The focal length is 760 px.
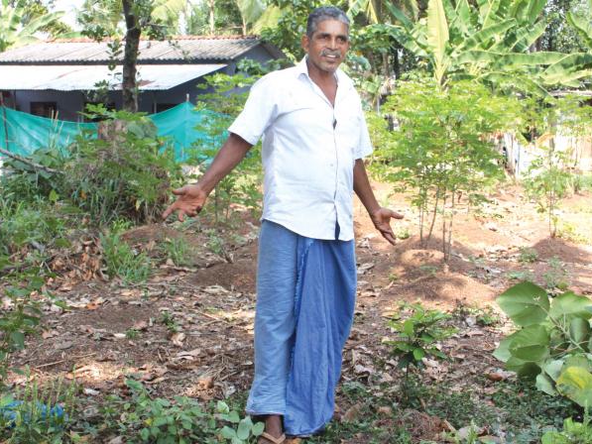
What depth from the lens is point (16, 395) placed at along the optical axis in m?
3.43

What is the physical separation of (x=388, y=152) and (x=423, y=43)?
865 centimetres

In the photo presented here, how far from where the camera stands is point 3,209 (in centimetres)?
686

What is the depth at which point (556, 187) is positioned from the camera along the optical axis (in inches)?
373

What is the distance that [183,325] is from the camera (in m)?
4.96

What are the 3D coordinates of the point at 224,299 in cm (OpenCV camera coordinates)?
(-54, 59, 578)

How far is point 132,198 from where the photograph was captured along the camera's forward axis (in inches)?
297

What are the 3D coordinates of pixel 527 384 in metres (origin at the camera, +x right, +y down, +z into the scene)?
(1.18, 0.83, 3.84)

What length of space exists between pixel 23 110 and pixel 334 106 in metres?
19.6

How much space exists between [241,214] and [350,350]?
179 inches

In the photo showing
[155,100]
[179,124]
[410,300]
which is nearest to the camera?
[410,300]

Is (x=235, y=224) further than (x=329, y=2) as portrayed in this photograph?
No

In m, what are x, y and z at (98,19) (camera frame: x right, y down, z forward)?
(-3.06, -3.15, 11.94)

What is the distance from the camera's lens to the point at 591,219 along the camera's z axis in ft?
35.0

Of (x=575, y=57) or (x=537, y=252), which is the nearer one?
(x=537, y=252)

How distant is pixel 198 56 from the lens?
19.2 m

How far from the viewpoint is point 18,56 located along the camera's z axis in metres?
22.6

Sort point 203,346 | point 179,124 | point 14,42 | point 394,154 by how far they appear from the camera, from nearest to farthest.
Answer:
point 203,346, point 394,154, point 179,124, point 14,42

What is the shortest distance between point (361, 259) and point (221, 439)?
471 cm

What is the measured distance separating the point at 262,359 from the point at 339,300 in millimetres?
443

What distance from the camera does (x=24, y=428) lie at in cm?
280

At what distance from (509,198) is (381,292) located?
23.3 ft

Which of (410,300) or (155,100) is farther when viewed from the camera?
(155,100)
